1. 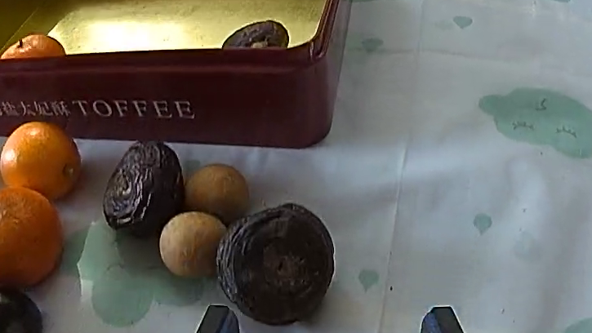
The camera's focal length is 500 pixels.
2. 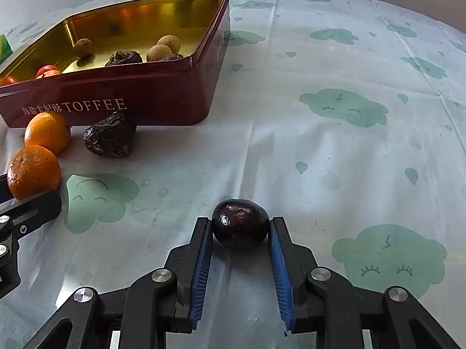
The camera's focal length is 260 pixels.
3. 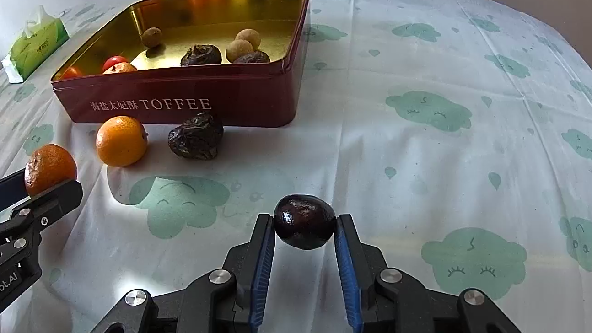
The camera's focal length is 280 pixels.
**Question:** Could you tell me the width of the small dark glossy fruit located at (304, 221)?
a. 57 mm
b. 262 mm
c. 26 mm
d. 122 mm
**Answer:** c

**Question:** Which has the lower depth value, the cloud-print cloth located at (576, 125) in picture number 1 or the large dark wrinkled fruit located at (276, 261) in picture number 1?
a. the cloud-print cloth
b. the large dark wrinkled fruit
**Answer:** b

